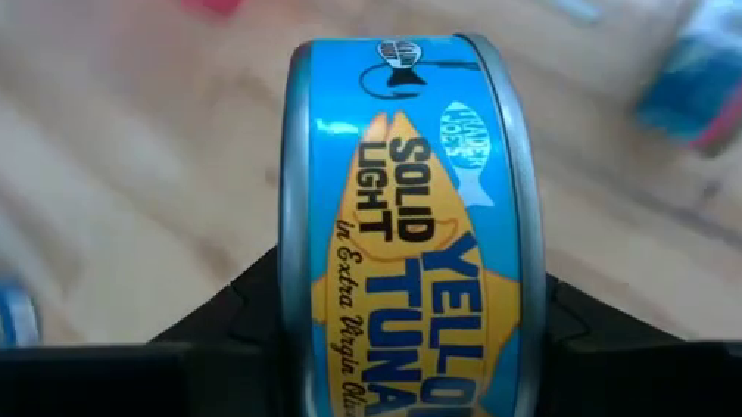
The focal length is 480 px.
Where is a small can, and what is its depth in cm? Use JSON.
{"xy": [412, 271], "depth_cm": 6.3}
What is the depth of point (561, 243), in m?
0.270
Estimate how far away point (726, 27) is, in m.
0.190
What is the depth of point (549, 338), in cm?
6.3
